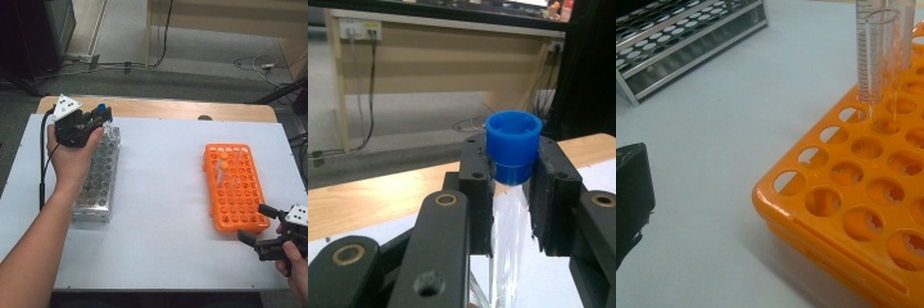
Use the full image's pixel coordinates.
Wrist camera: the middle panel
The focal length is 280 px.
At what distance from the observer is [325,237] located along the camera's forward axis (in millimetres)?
286

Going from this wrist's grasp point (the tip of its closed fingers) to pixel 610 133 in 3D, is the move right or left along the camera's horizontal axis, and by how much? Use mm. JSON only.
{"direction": "right", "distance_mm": 711}

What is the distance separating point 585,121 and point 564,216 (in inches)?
58.45

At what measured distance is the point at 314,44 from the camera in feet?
10.450

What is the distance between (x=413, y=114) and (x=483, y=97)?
0.640 m

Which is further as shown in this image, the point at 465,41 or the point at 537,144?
the point at 465,41

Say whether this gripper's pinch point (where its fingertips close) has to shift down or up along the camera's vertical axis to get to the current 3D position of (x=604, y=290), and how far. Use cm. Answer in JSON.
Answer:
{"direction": "down", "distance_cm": 3.1}

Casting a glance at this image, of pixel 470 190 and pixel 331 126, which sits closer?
pixel 470 190

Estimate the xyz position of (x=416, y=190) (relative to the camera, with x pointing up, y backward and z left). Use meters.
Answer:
(-0.050, -0.389, 0.062)

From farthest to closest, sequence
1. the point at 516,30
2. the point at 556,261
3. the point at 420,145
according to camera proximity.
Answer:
the point at 420,145 → the point at 516,30 → the point at 556,261

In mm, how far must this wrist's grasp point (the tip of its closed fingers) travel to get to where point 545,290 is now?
211

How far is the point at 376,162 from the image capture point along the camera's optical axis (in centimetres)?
150.6

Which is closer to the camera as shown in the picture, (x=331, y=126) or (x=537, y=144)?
(x=537, y=144)

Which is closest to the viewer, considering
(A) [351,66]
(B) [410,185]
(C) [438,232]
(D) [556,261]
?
(C) [438,232]

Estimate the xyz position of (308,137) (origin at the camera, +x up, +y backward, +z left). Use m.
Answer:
(0.091, -1.621, 0.864)

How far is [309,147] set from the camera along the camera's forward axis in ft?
5.100

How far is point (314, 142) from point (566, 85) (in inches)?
54.81

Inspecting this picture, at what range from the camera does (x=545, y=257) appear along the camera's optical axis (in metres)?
0.296

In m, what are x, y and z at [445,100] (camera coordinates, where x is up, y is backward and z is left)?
(0.442, -2.325, 0.130)

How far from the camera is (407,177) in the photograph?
409 mm

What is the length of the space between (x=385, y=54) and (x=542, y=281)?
1.308 metres

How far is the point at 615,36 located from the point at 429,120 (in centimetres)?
124.2

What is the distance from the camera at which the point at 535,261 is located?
0.950 feet

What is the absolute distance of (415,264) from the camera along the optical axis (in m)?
0.053

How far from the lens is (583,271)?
72mm

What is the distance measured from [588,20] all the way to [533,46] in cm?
45.5

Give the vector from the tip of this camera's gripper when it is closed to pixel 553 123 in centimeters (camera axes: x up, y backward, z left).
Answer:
(16.6, -138.0, -48.4)
